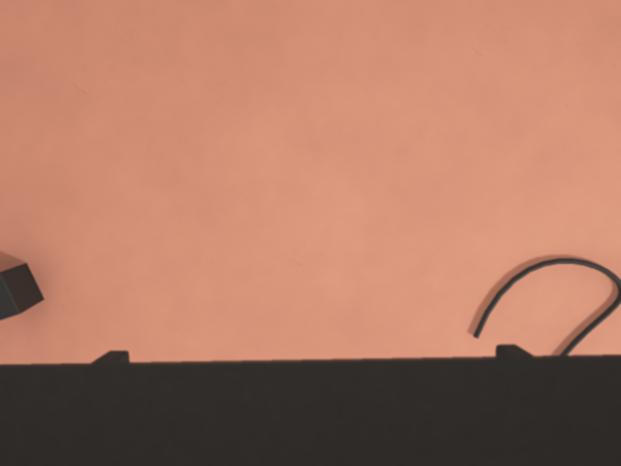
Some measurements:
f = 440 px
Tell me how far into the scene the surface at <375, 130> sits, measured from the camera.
Depth: 28.1 cm.
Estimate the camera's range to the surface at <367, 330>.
The surface at <367, 330> sits about 30.7 cm away.
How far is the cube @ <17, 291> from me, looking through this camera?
Approximately 27.8 cm.
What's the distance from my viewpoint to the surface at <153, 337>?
About 30.7 cm.
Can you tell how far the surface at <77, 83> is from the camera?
That's 27.3 cm.
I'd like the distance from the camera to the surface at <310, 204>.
It's 28.9 cm away.
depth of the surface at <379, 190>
Looks like 28.8 cm.
